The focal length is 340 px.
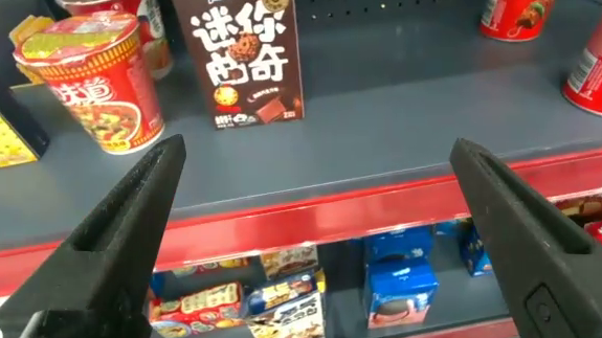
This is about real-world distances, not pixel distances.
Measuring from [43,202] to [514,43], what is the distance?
515 millimetres

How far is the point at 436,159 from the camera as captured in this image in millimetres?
280

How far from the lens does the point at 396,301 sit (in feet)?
1.631

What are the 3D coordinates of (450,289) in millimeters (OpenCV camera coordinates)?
(249, 201, 580)

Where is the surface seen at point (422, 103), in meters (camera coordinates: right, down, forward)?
(0.117, -0.064, 0.336)

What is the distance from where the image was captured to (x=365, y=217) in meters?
0.266

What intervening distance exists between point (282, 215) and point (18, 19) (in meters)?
0.336

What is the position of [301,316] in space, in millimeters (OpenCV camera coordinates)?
(-1, 202, 472)

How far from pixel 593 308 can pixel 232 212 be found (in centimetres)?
21.8

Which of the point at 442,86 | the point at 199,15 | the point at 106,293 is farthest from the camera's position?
the point at 442,86

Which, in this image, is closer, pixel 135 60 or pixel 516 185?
pixel 516 185

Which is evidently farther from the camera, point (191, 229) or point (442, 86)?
point (442, 86)

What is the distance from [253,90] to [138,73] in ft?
0.299

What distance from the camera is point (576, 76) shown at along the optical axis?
32.0cm

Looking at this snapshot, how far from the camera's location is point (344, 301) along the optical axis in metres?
0.584

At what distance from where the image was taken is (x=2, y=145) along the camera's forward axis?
0.276 m

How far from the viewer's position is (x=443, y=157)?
282mm

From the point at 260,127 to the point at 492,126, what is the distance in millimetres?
207

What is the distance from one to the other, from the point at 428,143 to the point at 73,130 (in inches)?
12.83

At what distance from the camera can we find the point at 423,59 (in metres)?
0.393

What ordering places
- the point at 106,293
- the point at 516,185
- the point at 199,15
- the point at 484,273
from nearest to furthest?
the point at 106,293
the point at 516,185
the point at 199,15
the point at 484,273

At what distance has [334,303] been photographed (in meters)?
0.584

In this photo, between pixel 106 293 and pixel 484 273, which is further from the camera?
pixel 484 273
